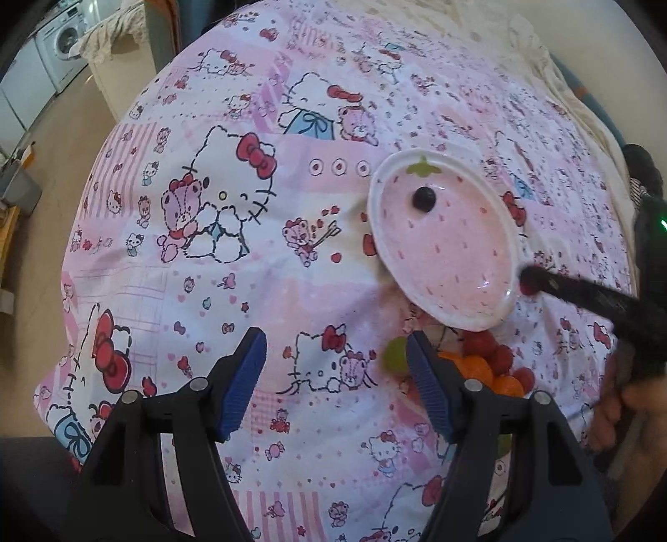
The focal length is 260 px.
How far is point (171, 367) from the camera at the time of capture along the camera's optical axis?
137mm

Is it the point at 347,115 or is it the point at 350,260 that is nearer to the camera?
the point at 350,260

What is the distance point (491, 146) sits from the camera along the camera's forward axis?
0.30m

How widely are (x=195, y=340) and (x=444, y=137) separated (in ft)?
1.15

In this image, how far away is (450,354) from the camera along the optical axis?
206 mm

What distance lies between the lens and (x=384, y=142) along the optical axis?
0.25m

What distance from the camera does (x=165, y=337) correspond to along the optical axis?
139mm

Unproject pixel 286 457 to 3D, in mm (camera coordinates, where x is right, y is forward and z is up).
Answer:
(-36, 149, -141)

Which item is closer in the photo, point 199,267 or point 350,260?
point 199,267

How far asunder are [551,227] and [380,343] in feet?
1.09

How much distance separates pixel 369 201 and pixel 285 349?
135 mm

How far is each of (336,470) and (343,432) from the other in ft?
0.10

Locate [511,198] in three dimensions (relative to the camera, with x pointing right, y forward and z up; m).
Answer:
(0.236, 0.277, 0.093)

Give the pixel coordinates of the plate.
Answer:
(377, 225)

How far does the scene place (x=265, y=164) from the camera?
0.687 feet

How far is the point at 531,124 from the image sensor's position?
392 millimetres

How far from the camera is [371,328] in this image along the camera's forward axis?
198 mm

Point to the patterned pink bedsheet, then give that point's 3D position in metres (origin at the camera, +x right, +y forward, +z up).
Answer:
[217,267], at (-0.083, 0.168, 0.000)

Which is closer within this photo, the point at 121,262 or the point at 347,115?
the point at 121,262
